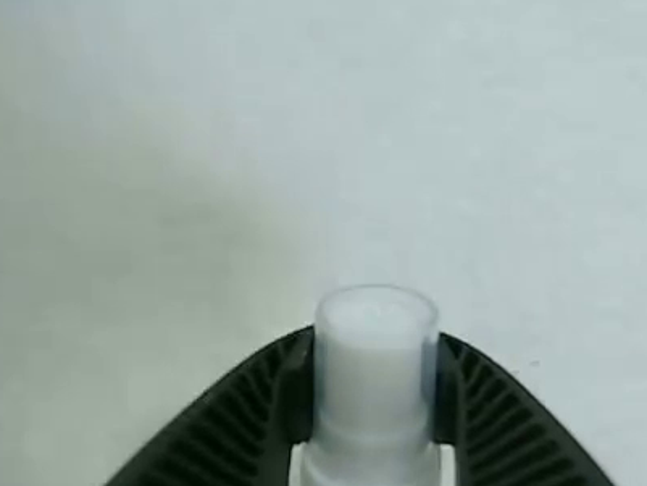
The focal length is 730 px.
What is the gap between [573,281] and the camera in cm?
16.1

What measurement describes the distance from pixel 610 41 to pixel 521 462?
9.7 cm

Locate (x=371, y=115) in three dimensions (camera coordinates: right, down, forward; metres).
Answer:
(0.011, -0.028, 0.160)

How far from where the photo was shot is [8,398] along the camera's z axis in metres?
0.18

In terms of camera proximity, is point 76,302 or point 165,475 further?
point 76,302

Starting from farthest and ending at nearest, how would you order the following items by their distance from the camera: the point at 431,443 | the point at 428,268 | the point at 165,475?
1. the point at 428,268
2. the point at 431,443
3. the point at 165,475

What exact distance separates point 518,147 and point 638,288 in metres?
0.04

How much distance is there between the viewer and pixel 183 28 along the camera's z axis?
160mm

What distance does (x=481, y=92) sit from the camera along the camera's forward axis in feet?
0.51

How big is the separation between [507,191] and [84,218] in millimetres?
95

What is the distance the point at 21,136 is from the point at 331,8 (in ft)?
0.24

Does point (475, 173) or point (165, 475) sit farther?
point (475, 173)

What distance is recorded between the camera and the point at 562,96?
0.15m

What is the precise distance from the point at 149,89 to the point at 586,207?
0.10m

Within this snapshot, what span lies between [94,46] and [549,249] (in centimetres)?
10.8

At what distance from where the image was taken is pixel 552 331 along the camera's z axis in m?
0.16

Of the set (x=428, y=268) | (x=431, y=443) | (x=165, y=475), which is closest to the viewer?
(x=165, y=475)

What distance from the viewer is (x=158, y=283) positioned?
0.562 ft

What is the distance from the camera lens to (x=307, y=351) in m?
0.13

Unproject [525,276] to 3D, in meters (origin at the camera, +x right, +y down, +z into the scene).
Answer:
(0.046, 0.008, 0.162)

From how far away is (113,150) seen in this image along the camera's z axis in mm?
167

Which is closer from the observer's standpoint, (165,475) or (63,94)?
(165,475)

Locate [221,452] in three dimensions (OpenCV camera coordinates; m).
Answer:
(-0.014, 0.030, 0.104)
